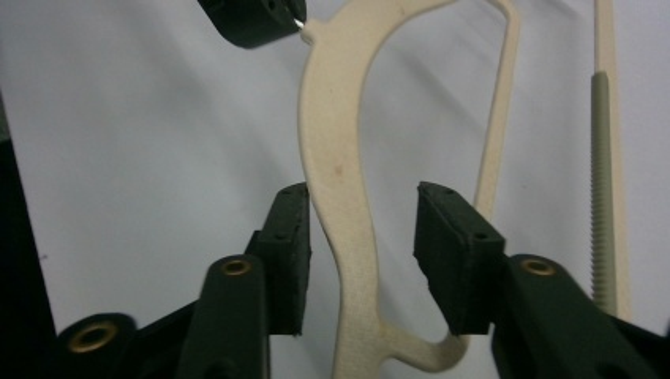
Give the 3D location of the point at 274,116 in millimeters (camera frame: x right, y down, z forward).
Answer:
(-29, -35, 164)

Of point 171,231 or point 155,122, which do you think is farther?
point 155,122

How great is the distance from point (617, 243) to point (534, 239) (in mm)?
40

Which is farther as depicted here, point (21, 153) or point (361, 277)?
point (21, 153)

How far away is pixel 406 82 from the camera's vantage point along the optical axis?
0.609ft

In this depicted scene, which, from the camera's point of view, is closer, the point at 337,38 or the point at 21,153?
the point at 337,38

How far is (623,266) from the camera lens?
0.15 m

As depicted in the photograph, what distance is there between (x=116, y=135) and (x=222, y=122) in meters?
0.04

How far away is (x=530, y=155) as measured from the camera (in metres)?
0.17

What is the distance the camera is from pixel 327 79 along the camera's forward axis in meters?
0.10

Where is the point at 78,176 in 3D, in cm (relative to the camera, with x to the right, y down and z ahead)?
(-10.4, -0.5, 13.9)

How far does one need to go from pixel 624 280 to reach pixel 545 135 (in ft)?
0.25

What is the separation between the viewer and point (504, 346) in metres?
0.07

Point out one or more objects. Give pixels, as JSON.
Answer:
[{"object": "hanger", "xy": [337, 158]}]

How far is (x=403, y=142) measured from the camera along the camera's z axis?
167 millimetres

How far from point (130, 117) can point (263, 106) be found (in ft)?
0.20

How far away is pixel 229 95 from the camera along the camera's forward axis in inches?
6.59

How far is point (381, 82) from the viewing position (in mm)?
183
